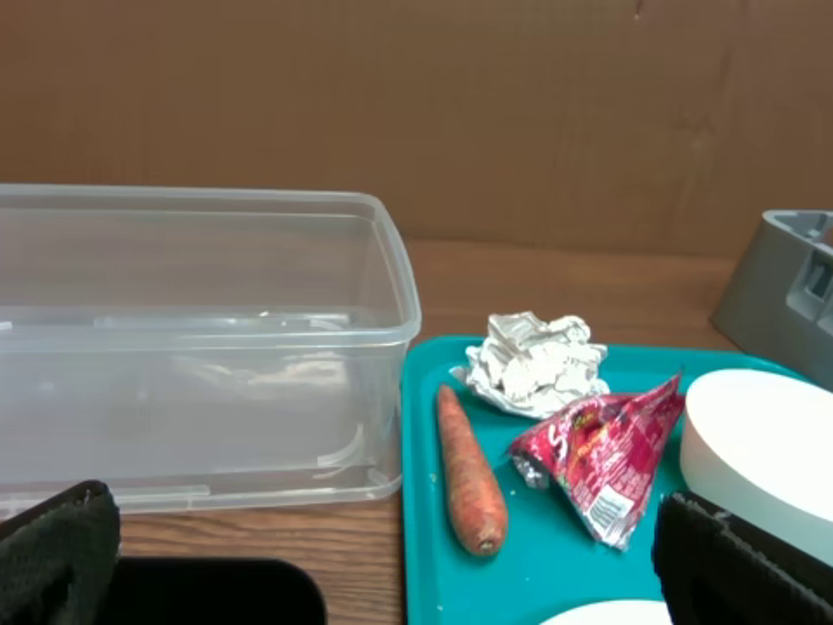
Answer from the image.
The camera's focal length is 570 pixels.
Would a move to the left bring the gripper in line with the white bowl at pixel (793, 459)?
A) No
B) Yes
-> A
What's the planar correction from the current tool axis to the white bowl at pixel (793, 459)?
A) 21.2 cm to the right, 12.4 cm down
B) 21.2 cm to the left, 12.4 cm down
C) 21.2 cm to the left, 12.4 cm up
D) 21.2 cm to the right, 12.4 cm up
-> A
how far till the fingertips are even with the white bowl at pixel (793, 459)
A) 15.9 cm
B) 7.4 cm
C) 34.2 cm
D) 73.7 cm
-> A
